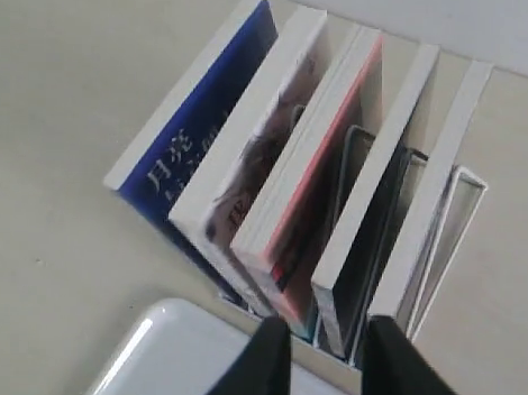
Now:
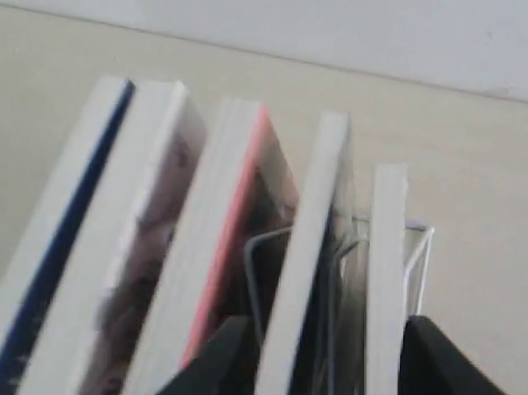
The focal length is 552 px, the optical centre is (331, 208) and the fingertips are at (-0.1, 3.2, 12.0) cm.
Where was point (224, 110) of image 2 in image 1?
[353, 31]
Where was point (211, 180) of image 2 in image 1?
[336, 77]
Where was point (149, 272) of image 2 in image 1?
[278, 137]
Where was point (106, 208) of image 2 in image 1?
[264, 79]
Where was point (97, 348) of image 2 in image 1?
[239, 173]
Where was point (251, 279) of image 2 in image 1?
[344, 156]
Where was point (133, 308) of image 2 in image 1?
[261, 158]
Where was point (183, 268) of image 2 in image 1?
[302, 140]
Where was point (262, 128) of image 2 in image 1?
[376, 50]
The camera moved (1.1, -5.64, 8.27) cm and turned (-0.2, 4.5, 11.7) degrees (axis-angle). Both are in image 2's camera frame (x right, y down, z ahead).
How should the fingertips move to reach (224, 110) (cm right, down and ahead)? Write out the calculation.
Same point in image 1: (353, 31)
Lens distortion: small
Corrected for the turn = (353, 31) rotated by (0.2, -4.5, -11.7) degrees = (273, 32)
Parallax in y = 32 - 110 = -78 px
Pixels from centre = 32 - 208 = -176 px
Depth = (focal length * move down - pixels from centre * move ahead) / parallax = (552 * (-5.64) - (-176) * 8.27) / (-78) = (-3113.28 - (-1455.52)) / (-78) = -1657.76 / (-78) = 21.3 cm
Right of the camera = (x - centre x) * depth / focal length = (224 - 331) * 21.3 / 552 = -4.1 cm
Down from the camera = (y - centre y) * depth / focal length = (110 - 208) * 21.3 / 552 = -3.8 cm
Offset = (right, down, depth) - fingertips = (-4.1, -3.8, 21.3) - (-0.1, 3.2, 12.0) = (-4.0, -7.0, 9.3) cm
Would the fingertips close on that exact spot? no
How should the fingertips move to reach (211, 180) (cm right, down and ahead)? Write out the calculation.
Same point in image 1: (336, 77)
Lens distortion: small
Corrected for the turn = (336, 77) rotated by (0.2, -4.5, -11.7) degrees = (266, 81)
Parallax in y = 81 - 180 = -99 px
Pixels from centre = 81 - 208 = -127 px
Depth = (focal length * move down - pixels from centre * move ahead) / parallax = (552 * (-5.64) - (-127) * 8.27) / (-99) = (-3113.28 - (-1050.29)) / (-99) = -2062.99 / (-99) = 20.8 cm
Right of the camera = (x - centre x) * depth / focal length = (211 - 331) * 20.8 / 552 = -4.5 cm
Down from the camera = (y - centre y) * depth / focal length = (180 - 208) * 20.8 / 552 = -1.1 cm
Offset = (right, down, depth) - fingertips = (-4.5, -1.1, 20.8) - (-0.1, 3.2, 12.0) = (-4.4, -4.3, 8.8) cm
Would the fingertips close on that exact spot? no
